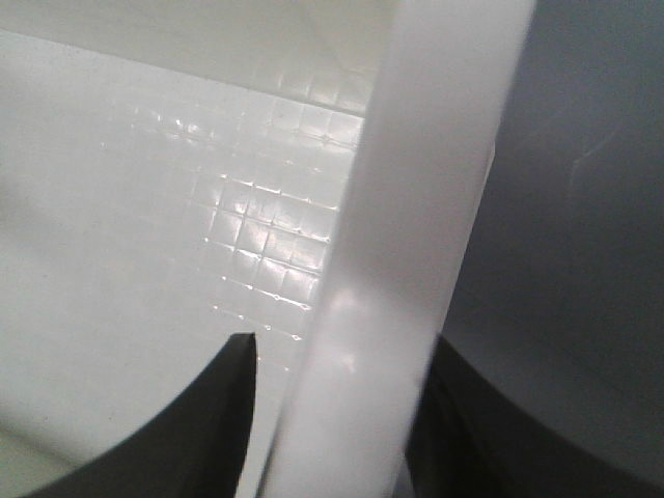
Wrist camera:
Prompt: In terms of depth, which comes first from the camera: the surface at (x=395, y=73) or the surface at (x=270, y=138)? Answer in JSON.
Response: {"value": "surface at (x=395, y=73)"}

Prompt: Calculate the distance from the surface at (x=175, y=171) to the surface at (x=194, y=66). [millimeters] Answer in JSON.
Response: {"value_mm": 62}

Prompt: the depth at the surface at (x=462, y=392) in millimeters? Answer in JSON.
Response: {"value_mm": 88}

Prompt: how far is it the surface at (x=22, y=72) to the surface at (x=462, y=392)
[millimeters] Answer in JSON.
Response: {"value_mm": 355}

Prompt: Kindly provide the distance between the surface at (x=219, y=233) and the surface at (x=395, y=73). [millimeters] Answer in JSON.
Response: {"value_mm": 241}

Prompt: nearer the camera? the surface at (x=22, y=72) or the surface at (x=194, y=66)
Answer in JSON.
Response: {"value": "surface at (x=194, y=66)"}

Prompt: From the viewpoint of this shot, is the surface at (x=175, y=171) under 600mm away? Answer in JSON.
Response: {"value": true}

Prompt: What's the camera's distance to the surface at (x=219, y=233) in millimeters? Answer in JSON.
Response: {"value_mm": 301}

